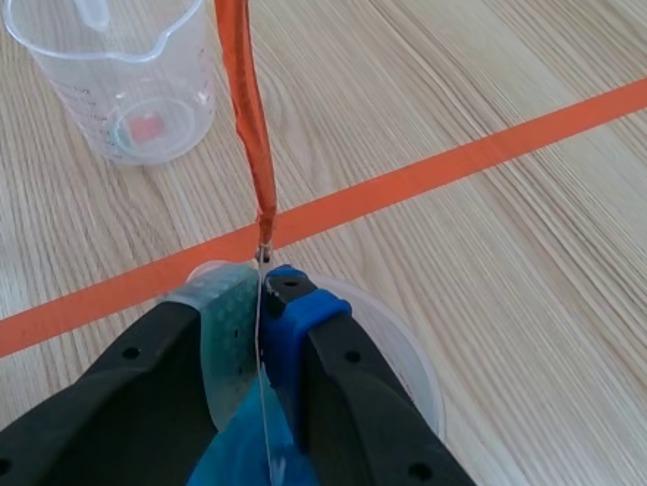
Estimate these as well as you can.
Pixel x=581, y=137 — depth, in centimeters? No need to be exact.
Approx. 33 centimeters.

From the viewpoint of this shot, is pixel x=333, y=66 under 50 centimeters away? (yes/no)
Yes.

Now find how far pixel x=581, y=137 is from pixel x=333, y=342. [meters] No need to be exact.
Approx. 0.29 meters.

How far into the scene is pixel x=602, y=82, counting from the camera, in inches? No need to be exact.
Approx. 14 inches.

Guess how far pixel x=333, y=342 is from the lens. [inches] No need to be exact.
Approx. 4 inches.

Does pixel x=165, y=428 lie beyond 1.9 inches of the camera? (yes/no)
Yes.

